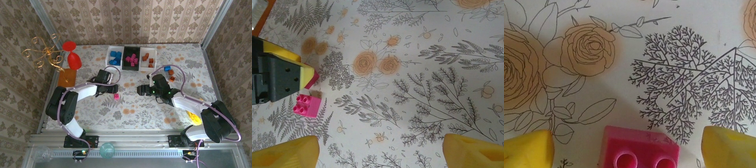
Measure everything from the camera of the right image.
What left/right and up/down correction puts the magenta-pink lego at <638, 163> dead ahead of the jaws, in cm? 0.5cm to the right and 0.7cm down in the end effector's frame.
